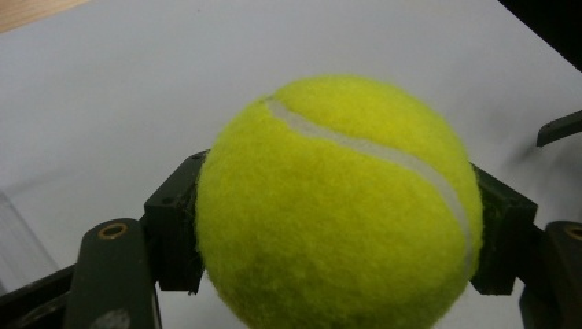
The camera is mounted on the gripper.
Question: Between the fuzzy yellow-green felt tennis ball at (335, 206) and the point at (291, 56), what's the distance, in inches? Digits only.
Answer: 10.4

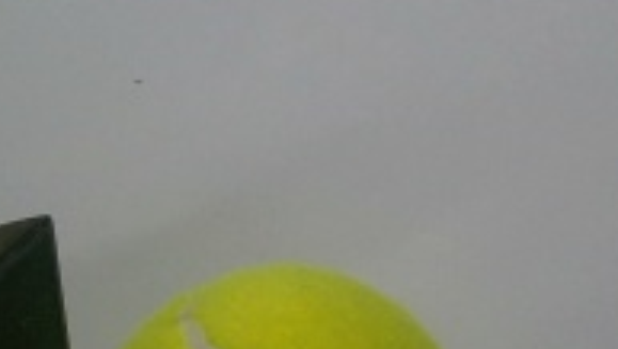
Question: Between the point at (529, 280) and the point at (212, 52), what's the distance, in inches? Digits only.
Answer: 4.3

